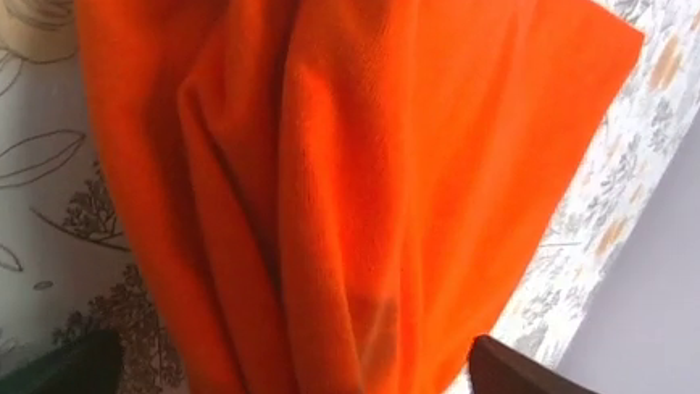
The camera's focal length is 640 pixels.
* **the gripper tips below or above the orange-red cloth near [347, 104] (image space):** Below.
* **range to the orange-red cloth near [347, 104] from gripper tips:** 6 cm.
